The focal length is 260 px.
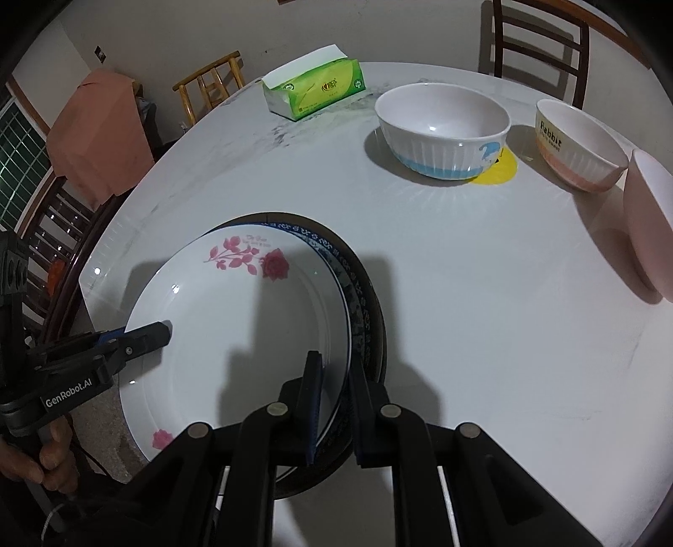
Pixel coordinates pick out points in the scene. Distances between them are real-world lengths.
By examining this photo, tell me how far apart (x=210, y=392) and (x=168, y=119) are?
8.037ft

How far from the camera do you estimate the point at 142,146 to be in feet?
4.474

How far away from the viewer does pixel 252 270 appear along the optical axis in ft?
0.564

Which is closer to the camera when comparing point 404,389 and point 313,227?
point 404,389

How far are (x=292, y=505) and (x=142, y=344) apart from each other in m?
0.146

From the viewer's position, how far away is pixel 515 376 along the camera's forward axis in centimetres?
12.3

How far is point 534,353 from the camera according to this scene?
0.407ft

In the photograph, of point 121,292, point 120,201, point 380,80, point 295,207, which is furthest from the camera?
point 120,201

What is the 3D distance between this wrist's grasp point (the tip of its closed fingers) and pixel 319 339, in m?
0.017

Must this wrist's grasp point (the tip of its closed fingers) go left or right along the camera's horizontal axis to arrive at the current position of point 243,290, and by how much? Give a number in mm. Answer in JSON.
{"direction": "left", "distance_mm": 63}

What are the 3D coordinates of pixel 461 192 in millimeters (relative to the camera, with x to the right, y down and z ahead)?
(110, -84, 189)

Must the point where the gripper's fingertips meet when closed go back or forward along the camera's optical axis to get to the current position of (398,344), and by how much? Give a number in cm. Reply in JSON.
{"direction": "forward", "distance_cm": 2.4}

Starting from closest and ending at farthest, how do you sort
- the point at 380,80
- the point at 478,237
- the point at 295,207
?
the point at 478,237
the point at 295,207
the point at 380,80

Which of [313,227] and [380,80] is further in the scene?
[380,80]

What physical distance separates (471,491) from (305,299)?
131 millimetres

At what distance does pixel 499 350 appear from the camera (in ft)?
0.437

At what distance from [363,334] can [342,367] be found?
0.086 feet

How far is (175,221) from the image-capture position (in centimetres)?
28.4

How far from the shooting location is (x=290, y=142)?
285mm

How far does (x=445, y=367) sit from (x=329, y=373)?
7.2 centimetres

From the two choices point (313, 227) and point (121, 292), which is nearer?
point (313, 227)

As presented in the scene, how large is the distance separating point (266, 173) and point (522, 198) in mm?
265

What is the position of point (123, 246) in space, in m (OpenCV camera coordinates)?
(-0.341, -0.073, 0.315)

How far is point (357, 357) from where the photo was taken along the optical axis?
11.7 cm

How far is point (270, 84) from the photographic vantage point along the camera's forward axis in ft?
0.885

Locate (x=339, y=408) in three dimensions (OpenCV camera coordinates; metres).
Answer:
(0.003, 0.055, 0.113)

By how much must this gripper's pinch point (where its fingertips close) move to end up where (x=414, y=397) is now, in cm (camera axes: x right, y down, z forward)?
(4.7, 2.6, 0.8)
